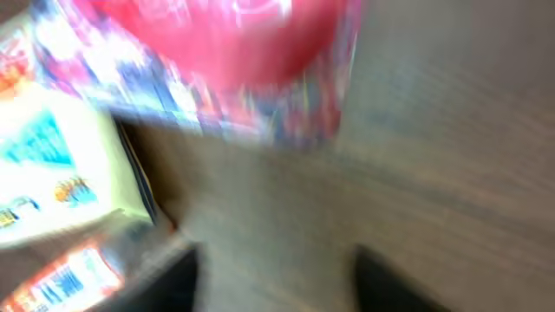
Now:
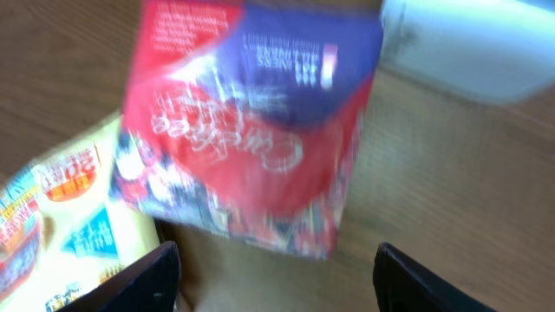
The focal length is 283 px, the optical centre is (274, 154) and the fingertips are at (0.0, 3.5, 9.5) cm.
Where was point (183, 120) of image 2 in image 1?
out of view
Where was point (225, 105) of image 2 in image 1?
out of view
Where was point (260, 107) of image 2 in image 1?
out of view
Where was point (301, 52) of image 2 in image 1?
out of view
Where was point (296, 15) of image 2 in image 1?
out of view
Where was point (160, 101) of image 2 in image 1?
out of view
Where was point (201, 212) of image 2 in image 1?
[160, 96]
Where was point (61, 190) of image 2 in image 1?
out of view
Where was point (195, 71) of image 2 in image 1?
out of view
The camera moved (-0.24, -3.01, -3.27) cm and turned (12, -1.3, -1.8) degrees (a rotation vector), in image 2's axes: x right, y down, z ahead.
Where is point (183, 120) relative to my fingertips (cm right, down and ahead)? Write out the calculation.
Same point in image 1: out of view, so can't triangulate
Estimated depth ≈ 13.5 cm
Right of the camera = (x - centre x) × depth / focal length = (183 - 274) × 13.5 / 283 = -4.3 cm
Down from the camera = (y - centre y) × depth / focal length = (120 - 154) × 13.5 / 283 = -1.6 cm
Offset = (right, down, depth) - fingertips = (-4.3, -1.6, 13.5) - (0.0, 3.5, 9.5) = (-4.3, -5.1, 4.0) cm
Between the fingers? no
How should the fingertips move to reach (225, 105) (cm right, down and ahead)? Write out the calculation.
Same point in image 1: out of view, so can't triangulate
Estimated depth ≈ 13.1 cm
Right of the camera = (x - centre x) × depth / focal length = (225 - 274) × 13.1 / 283 = -2.3 cm
Down from the camera = (y - centre y) × depth / focal length = (105 - 154) × 13.1 / 283 = -2.3 cm
Offset = (right, down, depth) - fingertips = (-2.3, -2.3, 13.1) - (0.0, 3.5, 9.5) = (-2.3, -5.8, 3.6) cm
Between the fingers? no
